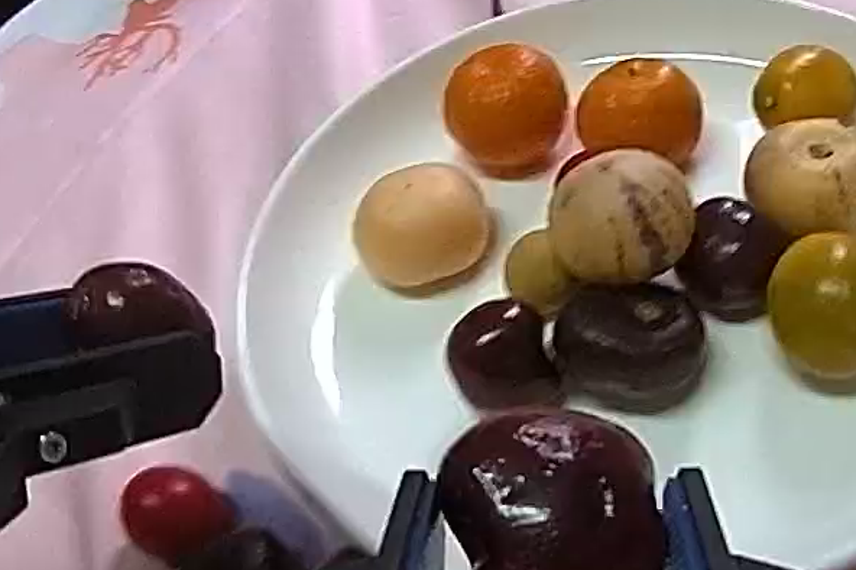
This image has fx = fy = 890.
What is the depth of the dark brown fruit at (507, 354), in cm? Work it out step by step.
Physical size ~ 2.8 cm
Opposite edges: (449, 363), (546, 349)
Apparent size = sqrt((546 - 449)**2 + (363 - 349)**2) = 98 px
Distance = focal length * physical size / apparent size = 890 * 2.8 / 98 = 25.4 cm
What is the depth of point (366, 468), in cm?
24.9
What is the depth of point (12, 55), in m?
0.50
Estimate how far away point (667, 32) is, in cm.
35.1
